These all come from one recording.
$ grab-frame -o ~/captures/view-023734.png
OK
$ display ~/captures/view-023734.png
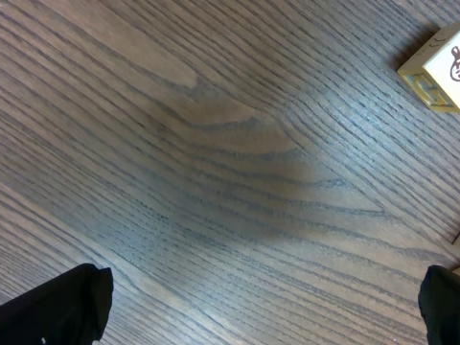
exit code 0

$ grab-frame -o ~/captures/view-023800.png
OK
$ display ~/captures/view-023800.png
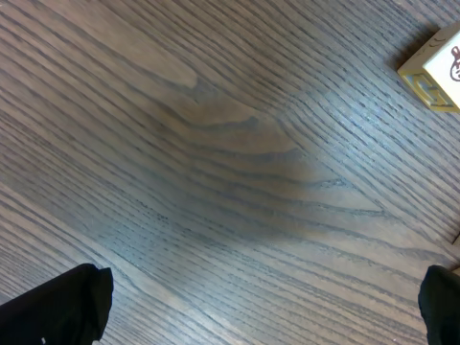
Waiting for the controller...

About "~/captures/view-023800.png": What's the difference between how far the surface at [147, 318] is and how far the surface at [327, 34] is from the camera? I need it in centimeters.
5.1
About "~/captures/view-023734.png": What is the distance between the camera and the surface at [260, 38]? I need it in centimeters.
16.6
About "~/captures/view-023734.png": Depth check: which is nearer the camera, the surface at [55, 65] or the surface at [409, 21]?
surface at [409, 21]
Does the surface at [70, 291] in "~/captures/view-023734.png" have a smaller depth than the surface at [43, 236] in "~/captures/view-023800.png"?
Yes
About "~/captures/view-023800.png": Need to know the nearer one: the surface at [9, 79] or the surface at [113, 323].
surface at [9, 79]
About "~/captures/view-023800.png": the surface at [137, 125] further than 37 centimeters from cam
No
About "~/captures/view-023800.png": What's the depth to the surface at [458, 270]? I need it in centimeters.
17.9
